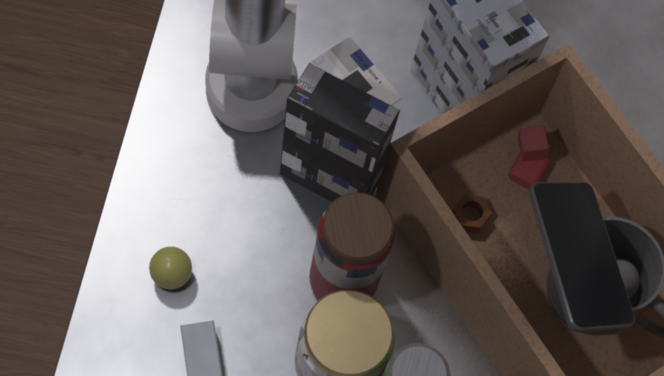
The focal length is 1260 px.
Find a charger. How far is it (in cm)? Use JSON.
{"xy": [528, 171], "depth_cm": 122.6}
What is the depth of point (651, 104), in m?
1.289
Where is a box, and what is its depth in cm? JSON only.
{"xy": [474, 47], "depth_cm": 111.8}
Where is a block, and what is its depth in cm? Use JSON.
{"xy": [533, 143], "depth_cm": 120.9}
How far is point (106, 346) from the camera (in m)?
1.154
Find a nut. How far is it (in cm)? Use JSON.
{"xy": [474, 204], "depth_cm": 121.9}
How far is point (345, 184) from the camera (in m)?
1.167
